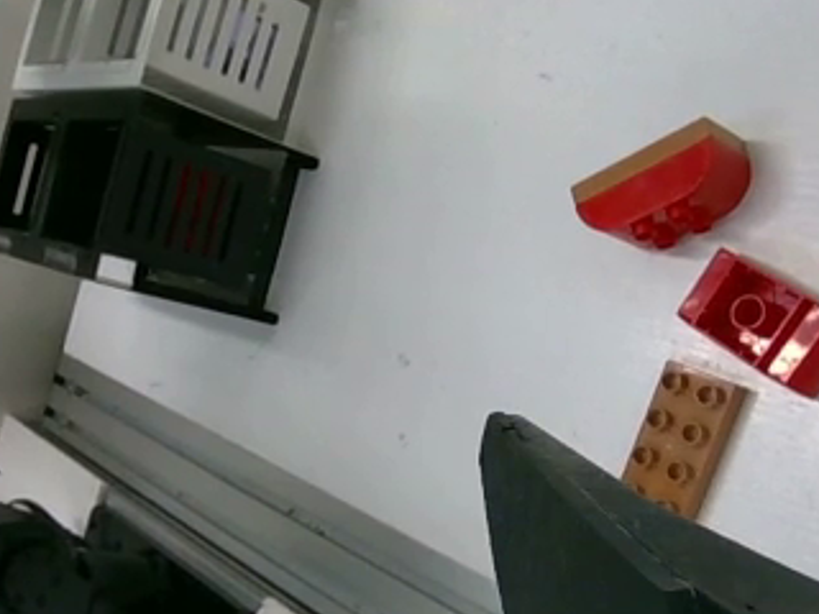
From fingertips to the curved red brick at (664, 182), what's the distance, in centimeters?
around 30.0 centimeters
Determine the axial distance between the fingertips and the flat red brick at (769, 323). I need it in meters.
around 0.149 meters
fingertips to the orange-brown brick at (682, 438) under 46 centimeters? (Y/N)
Y
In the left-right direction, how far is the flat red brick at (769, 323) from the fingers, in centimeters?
18.6 centimeters right
